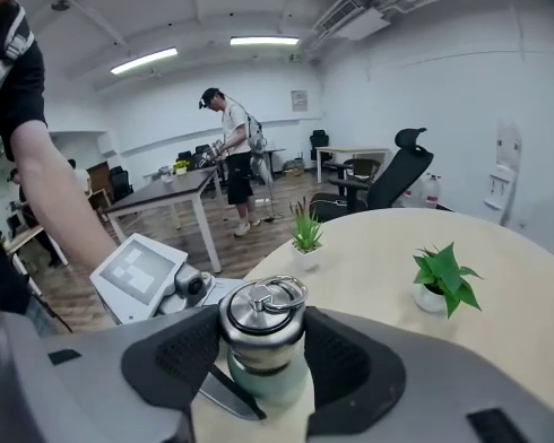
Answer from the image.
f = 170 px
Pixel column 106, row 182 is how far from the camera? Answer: That's 280.1 centimeters.
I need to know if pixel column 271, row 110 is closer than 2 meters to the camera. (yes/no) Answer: No.
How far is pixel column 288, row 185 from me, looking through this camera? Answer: Close to 354.5 centimeters.
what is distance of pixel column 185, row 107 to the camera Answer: 328.1 centimeters or so.
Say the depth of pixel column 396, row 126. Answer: It's about 230.1 centimeters away.
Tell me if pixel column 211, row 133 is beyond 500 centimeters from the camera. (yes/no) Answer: No.
